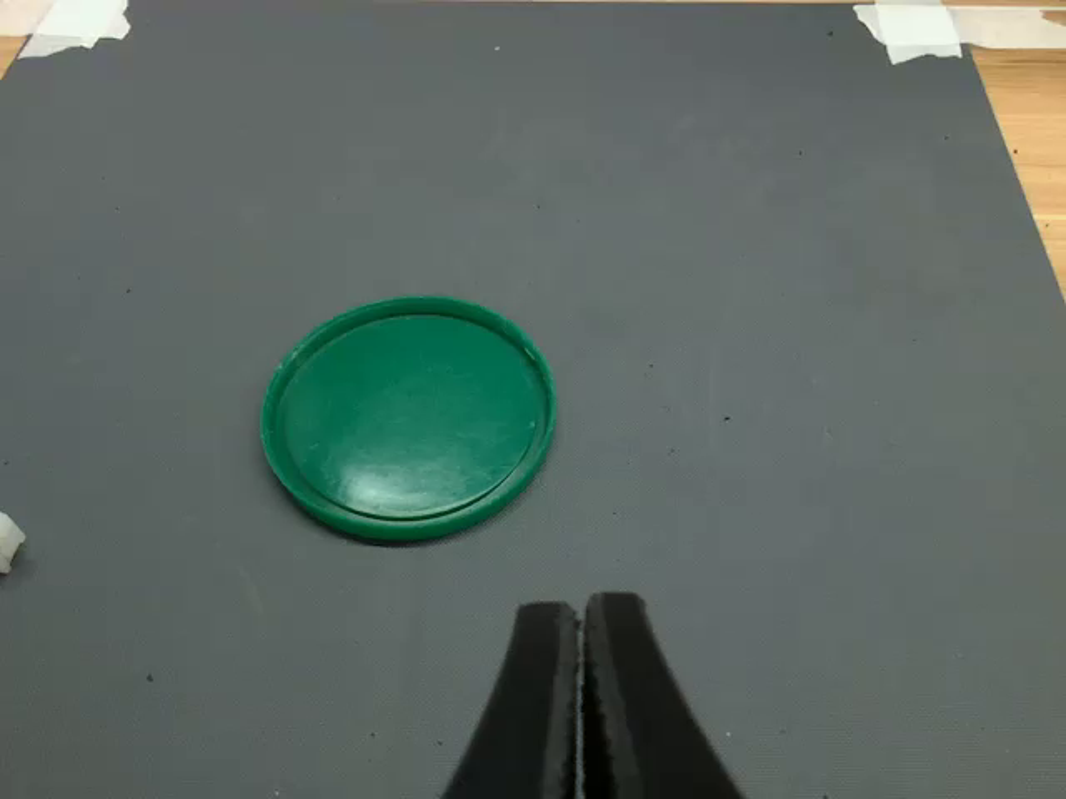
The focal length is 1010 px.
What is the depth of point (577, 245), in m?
0.35
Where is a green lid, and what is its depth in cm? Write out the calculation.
Position in the image: (408, 415)
Endpoints: (262, 418), (553, 418)
Size in pixels = 553 − 262 = 291 px
Physical size ≈ 8.5 cm
Distance from the camera = focal length × physical size ÷ size in pixels = 1010 × 8.5 ÷ 291 = 29.5 cm
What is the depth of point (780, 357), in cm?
31.4
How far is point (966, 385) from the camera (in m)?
0.30
